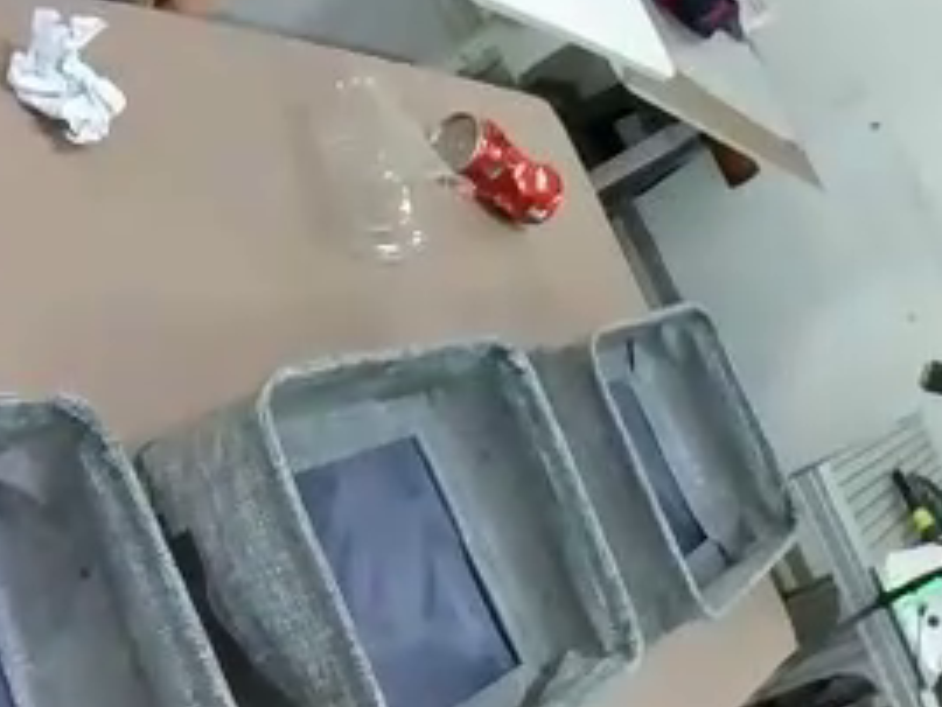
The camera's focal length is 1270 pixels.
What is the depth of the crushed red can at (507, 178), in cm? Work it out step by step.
Real size ≈ 11.6 cm
Edges: (439, 127), (551, 211)
Size in the image = √((551 − 439)² + (211 − 127)²) = 140 px
Depth = focal length × real size / size in the image = 1270 × 11.6 / 140 = 105.2 cm
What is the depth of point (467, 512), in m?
0.795
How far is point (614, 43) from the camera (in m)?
1.611
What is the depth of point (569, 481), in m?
0.784
